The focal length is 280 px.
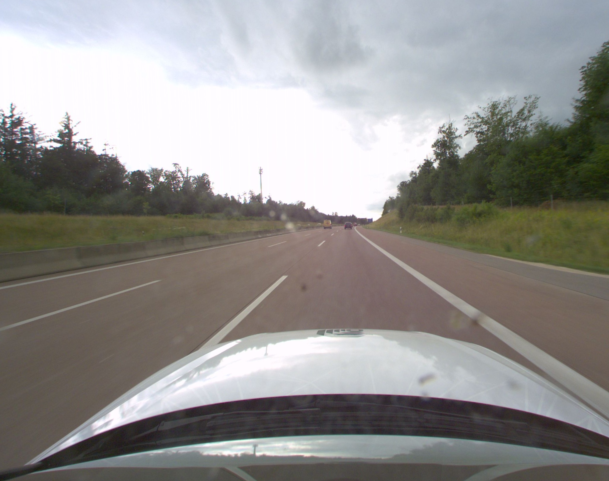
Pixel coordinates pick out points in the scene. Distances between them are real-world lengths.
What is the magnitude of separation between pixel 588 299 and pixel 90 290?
10.9 metres

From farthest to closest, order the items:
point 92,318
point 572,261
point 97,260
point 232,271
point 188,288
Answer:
point 97,260
point 572,261
point 232,271
point 188,288
point 92,318

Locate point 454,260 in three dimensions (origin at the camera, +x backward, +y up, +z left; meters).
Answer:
(-10.63, -0.77, -5.93)

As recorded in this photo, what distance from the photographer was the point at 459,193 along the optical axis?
170 feet

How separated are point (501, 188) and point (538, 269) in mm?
29060

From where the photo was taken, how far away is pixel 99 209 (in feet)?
243

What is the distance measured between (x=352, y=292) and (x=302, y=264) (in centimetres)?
456

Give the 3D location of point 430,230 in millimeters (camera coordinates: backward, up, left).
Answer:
(-30649, 1070, -14321)

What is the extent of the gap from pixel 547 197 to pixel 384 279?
2517 cm

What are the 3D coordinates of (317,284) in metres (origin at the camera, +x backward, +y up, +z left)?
(-7.24, -1.07, -0.38)

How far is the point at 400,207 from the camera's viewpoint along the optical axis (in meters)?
59.2

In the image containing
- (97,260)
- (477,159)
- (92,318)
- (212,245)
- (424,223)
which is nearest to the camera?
(92,318)

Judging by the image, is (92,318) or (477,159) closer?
(92,318)

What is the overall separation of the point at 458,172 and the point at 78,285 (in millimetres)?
75371

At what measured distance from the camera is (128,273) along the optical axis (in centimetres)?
1019

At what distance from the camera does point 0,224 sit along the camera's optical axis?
1305 inches

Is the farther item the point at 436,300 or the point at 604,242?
the point at 604,242

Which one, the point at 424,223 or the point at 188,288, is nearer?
the point at 188,288

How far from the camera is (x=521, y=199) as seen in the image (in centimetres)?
2596

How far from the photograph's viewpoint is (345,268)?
31.4ft

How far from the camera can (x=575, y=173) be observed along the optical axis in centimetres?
1981

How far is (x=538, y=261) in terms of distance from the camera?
9.87 metres

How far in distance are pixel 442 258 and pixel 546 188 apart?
21.2 meters
